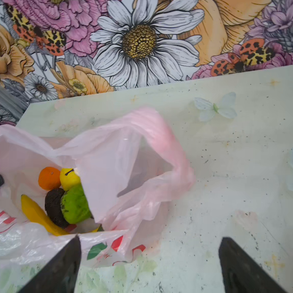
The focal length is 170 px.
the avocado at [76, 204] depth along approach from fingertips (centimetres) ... 19
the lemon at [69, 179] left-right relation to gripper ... left
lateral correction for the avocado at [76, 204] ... left
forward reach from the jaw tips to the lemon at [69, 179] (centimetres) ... 25
